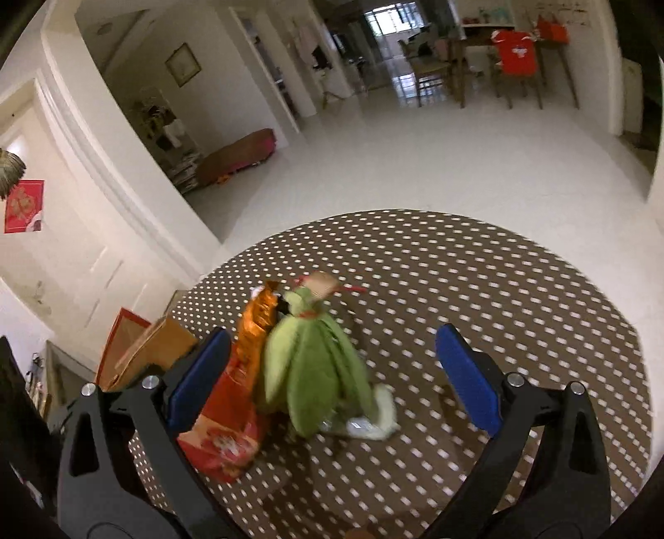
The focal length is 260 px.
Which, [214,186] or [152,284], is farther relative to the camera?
[214,186]

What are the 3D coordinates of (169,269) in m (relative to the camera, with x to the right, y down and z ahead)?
(-1.073, 0.078, 1.432)

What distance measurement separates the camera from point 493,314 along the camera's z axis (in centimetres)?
14.4

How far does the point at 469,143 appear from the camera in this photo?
1.50m

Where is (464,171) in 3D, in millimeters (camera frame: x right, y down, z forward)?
(775, -509, 1324)

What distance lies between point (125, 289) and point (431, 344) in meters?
1.82

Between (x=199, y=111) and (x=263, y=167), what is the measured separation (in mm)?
1253

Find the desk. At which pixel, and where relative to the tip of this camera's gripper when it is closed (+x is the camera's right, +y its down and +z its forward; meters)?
(498, 282), offset (0.117, -0.019, 0.026)

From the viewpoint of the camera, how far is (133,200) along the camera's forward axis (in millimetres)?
1142

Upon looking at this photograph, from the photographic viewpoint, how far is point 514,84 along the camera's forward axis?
74.82 inches

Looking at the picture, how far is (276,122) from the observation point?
2598mm

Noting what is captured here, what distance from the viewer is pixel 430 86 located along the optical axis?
2.48m

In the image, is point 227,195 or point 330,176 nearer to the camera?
point 330,176

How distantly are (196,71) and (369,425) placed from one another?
344.6cm

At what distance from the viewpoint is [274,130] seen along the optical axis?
8.784ft

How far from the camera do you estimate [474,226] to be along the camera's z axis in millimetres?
195

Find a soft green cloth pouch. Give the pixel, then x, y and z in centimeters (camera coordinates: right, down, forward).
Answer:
(316, 373), at (-0.9, 6.0, 12.2)

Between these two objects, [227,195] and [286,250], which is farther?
[227,195]

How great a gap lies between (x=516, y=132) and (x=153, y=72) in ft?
13.35
